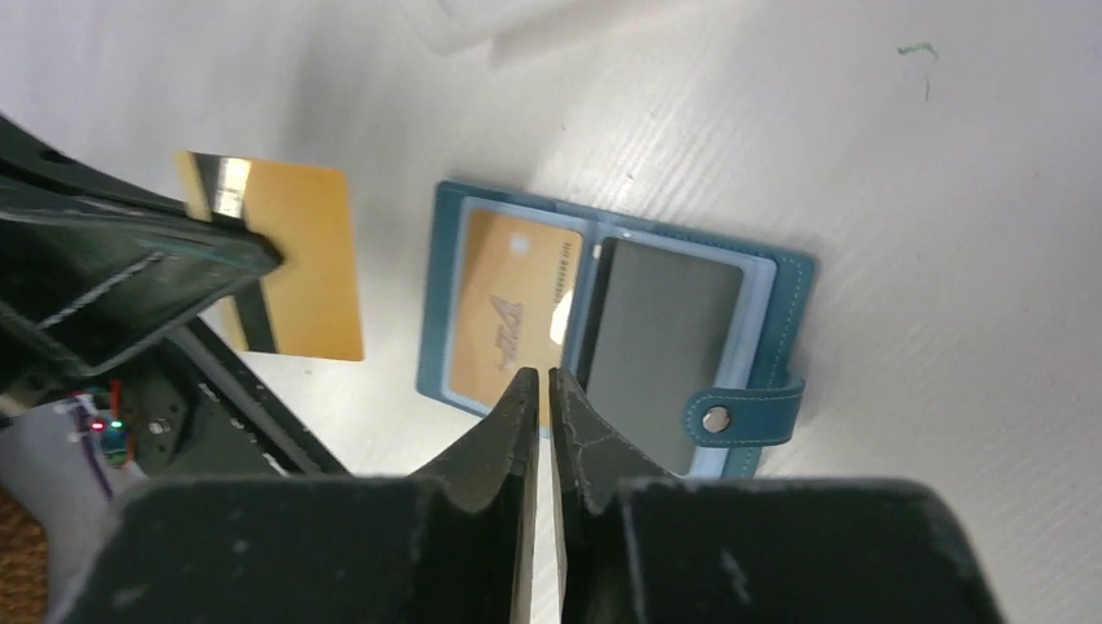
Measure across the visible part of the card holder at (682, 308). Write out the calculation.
True size ~ 15.7 cm
Opposite edges: (426, 297), (789, 373)
Size in the image = sqrt((789 - 426)**2 + (373 - 297)**2) = 371 px
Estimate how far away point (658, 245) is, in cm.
20.7
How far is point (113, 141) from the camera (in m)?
0.365
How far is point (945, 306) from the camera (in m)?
0.178
